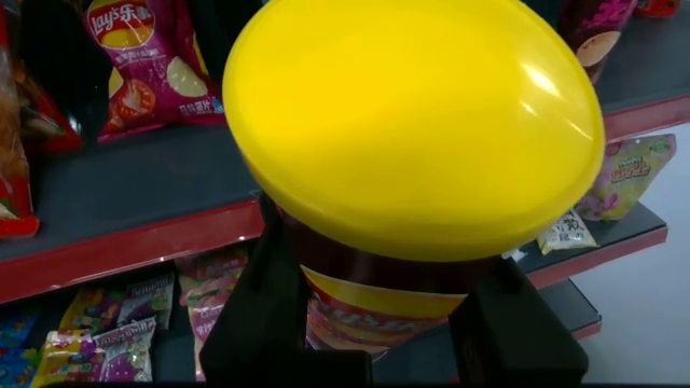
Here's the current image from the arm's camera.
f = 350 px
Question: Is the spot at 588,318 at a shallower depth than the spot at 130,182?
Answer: No.

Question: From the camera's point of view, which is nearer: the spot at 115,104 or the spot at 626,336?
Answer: The spot at 115,104, I think.

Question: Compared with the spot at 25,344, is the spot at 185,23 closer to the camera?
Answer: Yes.

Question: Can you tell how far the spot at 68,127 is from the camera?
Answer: About 444 mm from the camera.

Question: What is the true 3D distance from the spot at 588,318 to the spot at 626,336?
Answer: roughly 250 mm

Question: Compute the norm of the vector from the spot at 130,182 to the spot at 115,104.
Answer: roughly 117 mm

